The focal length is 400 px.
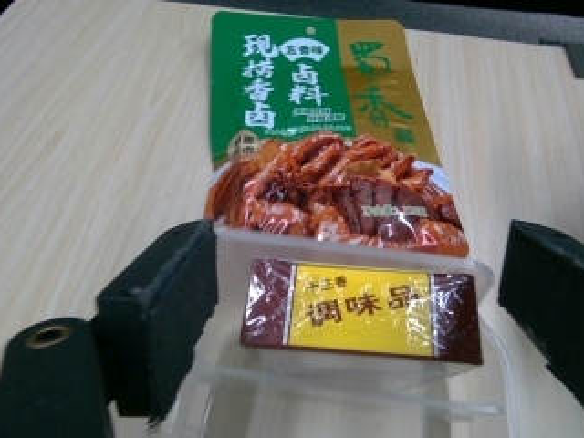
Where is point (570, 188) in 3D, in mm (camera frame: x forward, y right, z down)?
(264, 197, -21)

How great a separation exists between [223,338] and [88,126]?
7.71 inches

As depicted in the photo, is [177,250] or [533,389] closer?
[177,250]

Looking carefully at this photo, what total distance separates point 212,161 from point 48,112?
0.14 m

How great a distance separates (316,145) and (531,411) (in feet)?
0.67

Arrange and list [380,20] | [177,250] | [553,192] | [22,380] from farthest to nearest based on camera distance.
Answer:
1. [380,20]
2. [553,192]
3. [177,250]
4. [22,380]

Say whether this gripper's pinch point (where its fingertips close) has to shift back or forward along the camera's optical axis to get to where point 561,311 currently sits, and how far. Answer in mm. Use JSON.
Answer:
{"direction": "back", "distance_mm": 39}

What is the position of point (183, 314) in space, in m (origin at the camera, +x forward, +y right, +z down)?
(0.079, -0.021, 0.019)

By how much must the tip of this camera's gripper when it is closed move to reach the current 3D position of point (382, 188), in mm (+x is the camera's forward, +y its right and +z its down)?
(145, 41, -27)

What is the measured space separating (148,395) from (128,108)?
287 millimetres

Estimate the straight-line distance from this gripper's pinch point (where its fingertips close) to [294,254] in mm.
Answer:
41

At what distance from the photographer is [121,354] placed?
6.8 centimetres

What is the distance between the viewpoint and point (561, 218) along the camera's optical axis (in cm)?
25.2

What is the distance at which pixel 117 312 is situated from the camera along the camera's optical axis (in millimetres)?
66

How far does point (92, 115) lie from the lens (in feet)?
1.02

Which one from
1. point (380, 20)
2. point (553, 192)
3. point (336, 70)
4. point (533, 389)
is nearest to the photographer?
point (533, 389)

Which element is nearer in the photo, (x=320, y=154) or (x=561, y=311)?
(x=561, y=311)

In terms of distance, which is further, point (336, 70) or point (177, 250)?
point (336, 70)

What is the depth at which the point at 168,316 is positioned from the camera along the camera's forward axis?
0.240 feet

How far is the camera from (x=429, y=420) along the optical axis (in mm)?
196

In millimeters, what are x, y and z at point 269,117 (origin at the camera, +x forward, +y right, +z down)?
(290, -16, -73)

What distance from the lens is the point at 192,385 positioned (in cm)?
20.3

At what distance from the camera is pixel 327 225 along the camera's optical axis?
0.24 meters

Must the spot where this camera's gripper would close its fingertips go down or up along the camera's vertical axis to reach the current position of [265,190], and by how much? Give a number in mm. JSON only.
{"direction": "up", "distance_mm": 26}

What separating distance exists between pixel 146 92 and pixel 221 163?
0.10 m

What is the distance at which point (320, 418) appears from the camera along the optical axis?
0.20 metres

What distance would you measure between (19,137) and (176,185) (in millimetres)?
127
